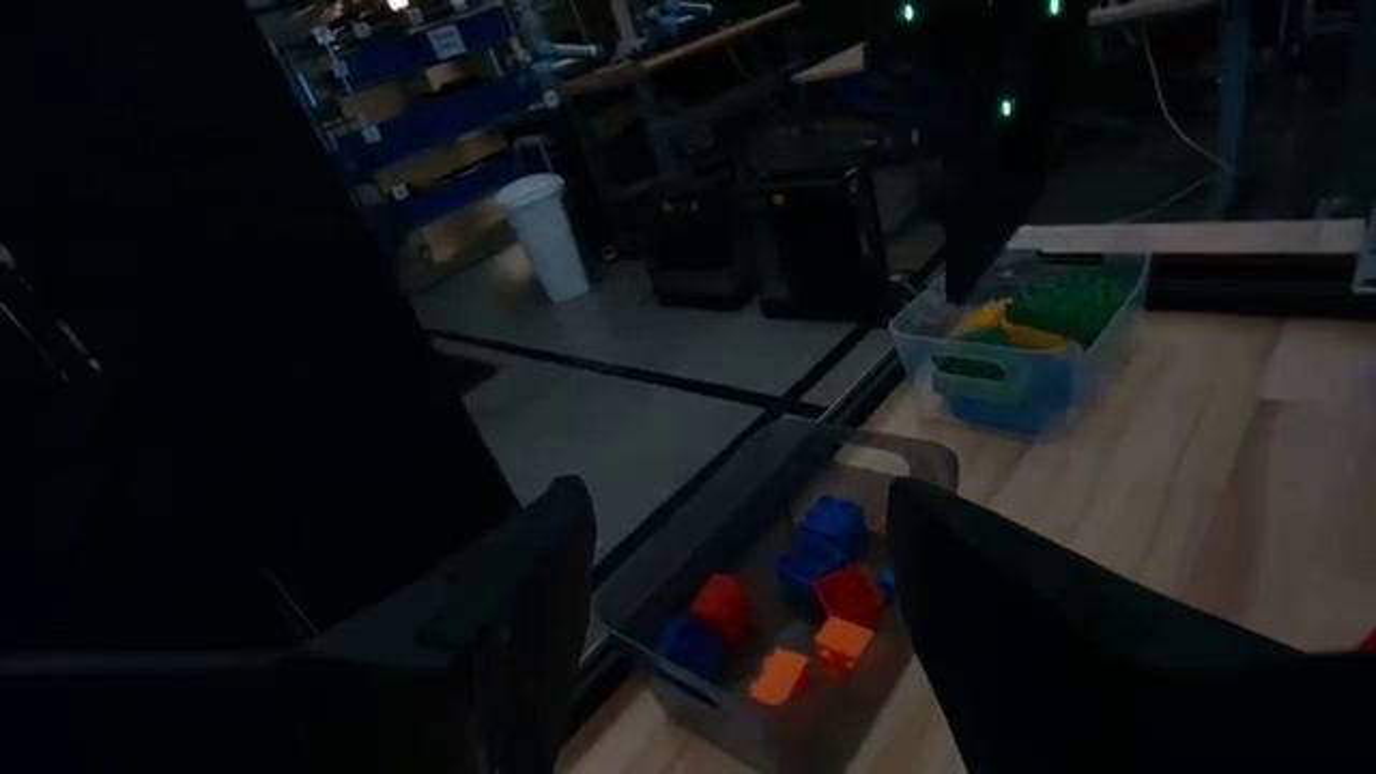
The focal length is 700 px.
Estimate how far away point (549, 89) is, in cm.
366.3
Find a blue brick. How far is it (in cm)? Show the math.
Pixel: (833, 519)
Edge pixels: (814, 507), (868, 542)
Size in pixels = sqrt((868 - 814)^2 + (542 - 507)^2) = 64 px
True size ≈ 4.1 cm
Distance from the camera = focal length * true size / size in pixels = 700 * 4.1 / 64 = 44.8 cm
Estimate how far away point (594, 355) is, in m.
2.967
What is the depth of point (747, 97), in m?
3.570
